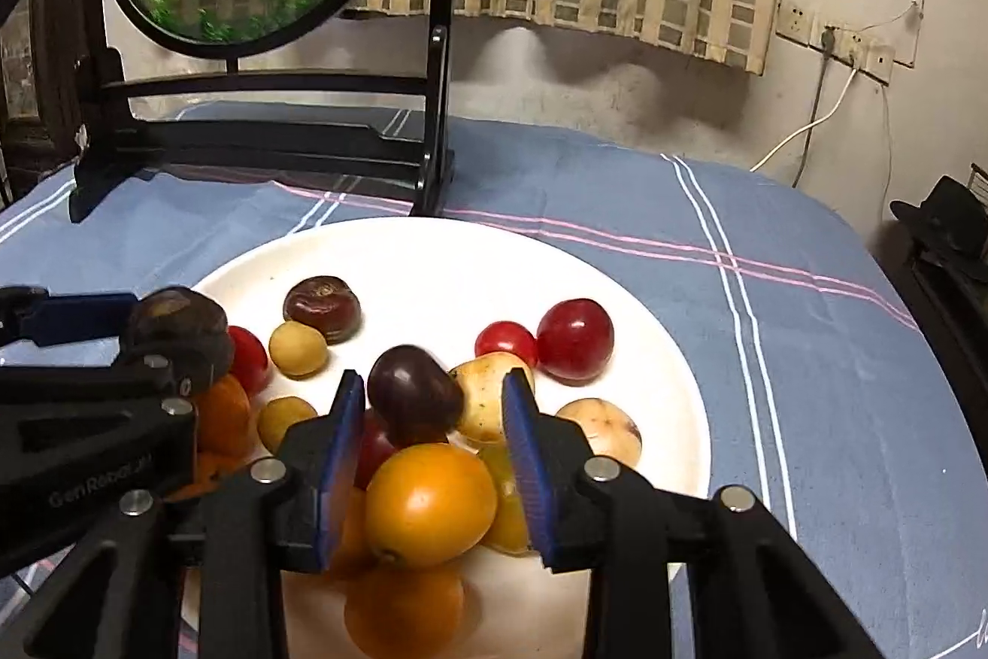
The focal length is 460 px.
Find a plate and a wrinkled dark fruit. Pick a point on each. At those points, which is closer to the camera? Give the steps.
Plate: pixel (428, 281), depth: about 26.6 cm
Wrinkled dark fruit: pixel (319, 302), depth: about 22.9 cm
Compare the depths: 22.9 < 26.6
Closer: wrinkled dark fruit
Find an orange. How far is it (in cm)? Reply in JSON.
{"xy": [432, 499], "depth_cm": 11.1}
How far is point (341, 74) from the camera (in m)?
0.31
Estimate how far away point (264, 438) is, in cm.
16.7
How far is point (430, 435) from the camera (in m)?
0.14
